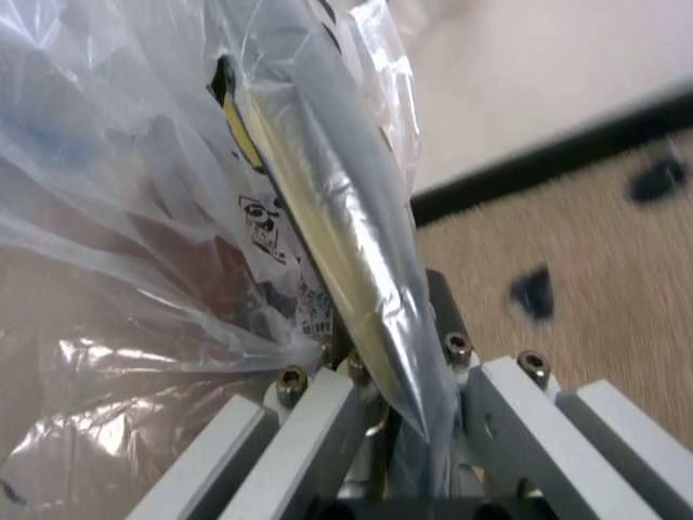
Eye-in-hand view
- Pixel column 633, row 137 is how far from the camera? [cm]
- Depth: 40.2 cm.
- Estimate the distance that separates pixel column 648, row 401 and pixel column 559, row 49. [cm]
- About 27.4 cm.
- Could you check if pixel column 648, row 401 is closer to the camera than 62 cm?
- yes
